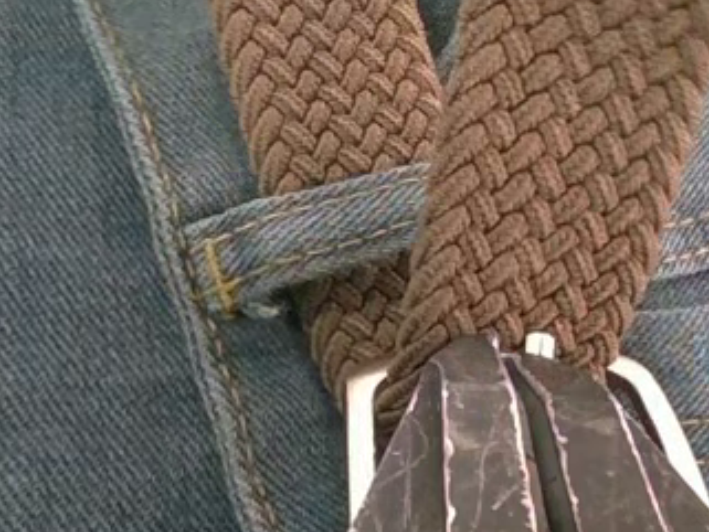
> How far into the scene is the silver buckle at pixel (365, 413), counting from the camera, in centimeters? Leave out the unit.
10.1
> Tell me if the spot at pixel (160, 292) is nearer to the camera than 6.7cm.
no
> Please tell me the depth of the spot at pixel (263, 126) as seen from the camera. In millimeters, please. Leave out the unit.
119
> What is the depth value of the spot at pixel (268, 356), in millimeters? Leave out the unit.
116
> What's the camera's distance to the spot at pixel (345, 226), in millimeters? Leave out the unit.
111
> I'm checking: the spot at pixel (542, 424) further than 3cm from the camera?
yes
